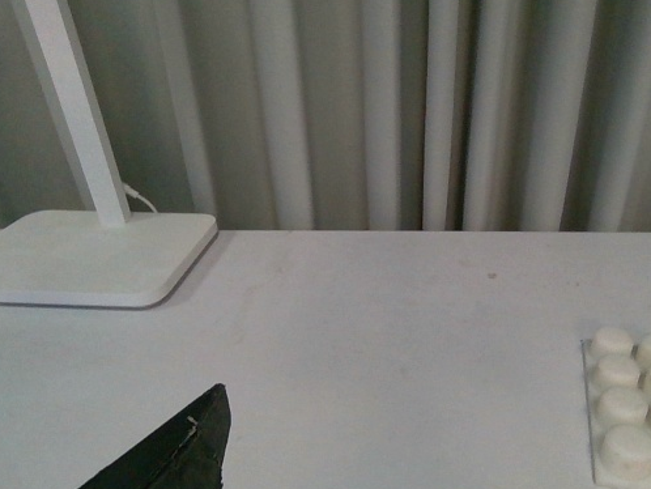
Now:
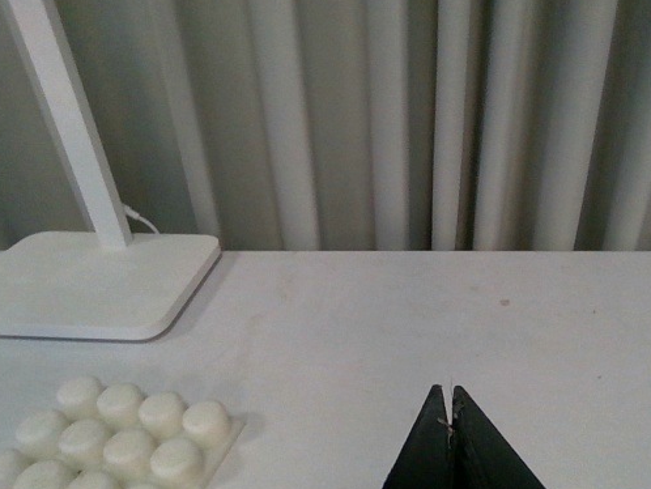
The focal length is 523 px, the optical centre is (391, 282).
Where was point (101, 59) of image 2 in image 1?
[104, 42]
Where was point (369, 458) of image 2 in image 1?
[361, 408]
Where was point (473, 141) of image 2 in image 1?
[463, 126]
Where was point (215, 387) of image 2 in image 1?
[212, 348]
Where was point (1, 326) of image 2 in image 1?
[3, 293]
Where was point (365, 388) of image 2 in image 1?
[357, 350]
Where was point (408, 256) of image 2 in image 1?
[400, 235]
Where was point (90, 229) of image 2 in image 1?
[90, 208]
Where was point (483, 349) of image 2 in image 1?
[470, 317]
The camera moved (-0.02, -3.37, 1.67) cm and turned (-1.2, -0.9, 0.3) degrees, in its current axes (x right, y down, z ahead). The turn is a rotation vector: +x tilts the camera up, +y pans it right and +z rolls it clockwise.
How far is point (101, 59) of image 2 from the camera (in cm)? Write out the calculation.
Match in image 1: (104, 42)
Lens distortion: small
Without the rotation = (104, 42) rotated by (1.2, 0.9, -0.3) degrees = (111, 32)
Disparity in y = 32 - 59 = -27 px
Pixels from centre = 32 - 282 = -250 px
Depth = (focal length × move down - pixels from centre × move ahead) / disparity = (523 × (-3.37) - (-250) × 1.67) / (-27) = (-1762.51 - (-417.5)) / (-27) = -1345.01 / (-27) = 49.8 cm
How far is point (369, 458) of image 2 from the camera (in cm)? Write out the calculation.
Match in image 1: (361, 408)
Lens distortion: small
Without the rotation = (361, 408) rotated by (1.2, 0.9, -0.3) degrees = (370, 397)
Disparity in y = 397 - 458 = -61 px
Pixels from centre = 397 - 282 = 115 px
Depth = (focal length × move down - pixels from centre × move ahead) / disparity = (523 × (-3.37) - 115 × 1.67) / (-61) = (-1762.51 - 192.05) / (-61) = -1954.56 / (-61) = 32.0 cm
